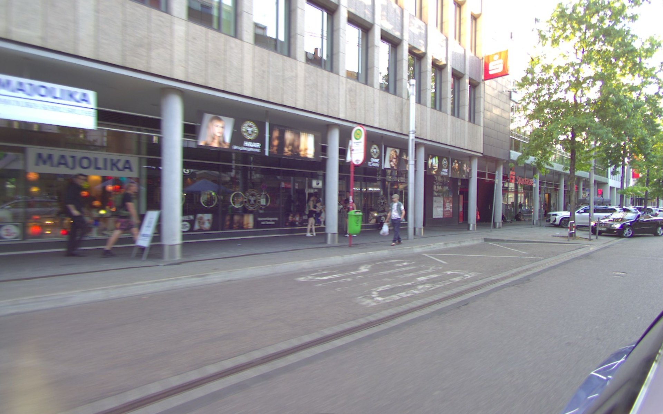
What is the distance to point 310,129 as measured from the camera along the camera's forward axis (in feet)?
41.2

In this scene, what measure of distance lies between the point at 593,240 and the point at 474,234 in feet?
16.8

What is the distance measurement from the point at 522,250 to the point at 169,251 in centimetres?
1048

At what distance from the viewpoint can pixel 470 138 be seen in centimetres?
1695

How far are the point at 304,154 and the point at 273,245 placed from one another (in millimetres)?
2841

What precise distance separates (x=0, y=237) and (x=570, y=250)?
1658cm

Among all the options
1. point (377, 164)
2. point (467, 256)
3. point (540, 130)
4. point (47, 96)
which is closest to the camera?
point (47, 96)

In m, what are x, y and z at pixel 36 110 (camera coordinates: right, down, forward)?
(-5.41, -1.66, 6.37)

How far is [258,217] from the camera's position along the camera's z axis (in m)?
13.1

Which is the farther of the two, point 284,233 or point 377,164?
point 284,233

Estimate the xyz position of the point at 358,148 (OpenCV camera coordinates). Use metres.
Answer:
(0.98, -1.62, 10.54)

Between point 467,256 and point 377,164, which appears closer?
point 467,256

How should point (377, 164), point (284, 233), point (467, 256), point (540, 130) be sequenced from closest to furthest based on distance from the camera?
1. point (467, 256)
2. point (377, 164)
3. point (284, 233)
4. point (540, 130)

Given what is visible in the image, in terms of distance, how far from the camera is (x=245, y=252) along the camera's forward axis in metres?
9.02

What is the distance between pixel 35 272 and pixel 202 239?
541 centimetres

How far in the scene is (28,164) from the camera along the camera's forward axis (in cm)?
865

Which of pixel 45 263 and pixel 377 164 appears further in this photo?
pixel 377 164

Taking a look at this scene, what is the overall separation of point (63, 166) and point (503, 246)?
13670mm

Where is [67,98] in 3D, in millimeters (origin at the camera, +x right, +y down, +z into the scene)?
(-5065, -1963, 6700)

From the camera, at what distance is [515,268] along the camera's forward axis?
8.45m

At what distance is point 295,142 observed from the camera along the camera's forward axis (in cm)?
1027

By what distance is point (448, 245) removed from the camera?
11803mm

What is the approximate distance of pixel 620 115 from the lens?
14084 mm
